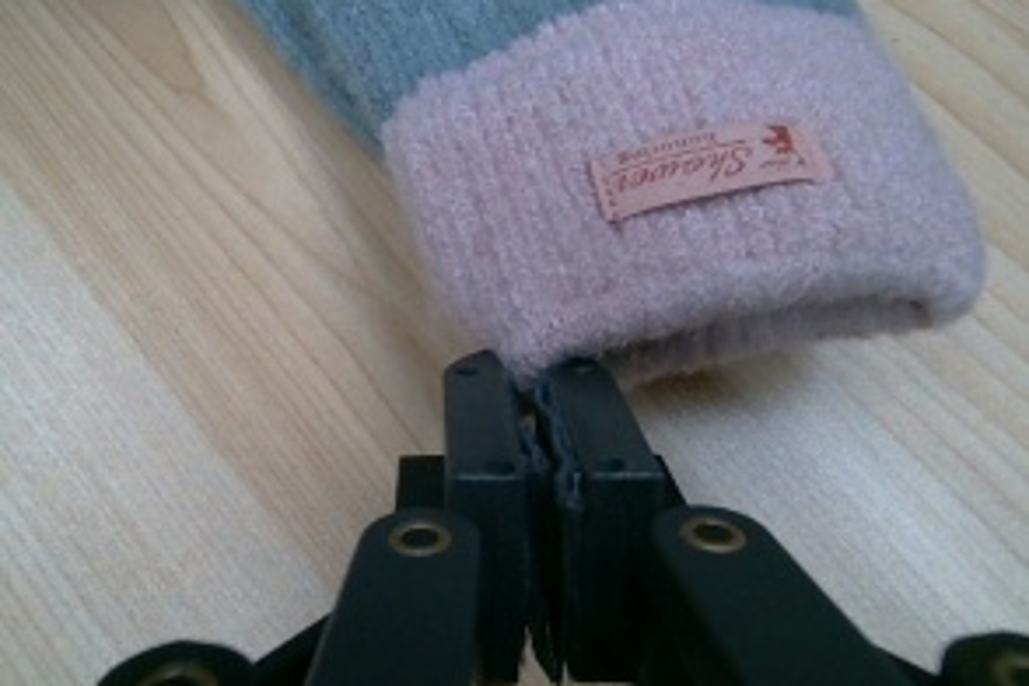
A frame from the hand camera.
Judging from the image, the small red tag is about 3.1 cm long.
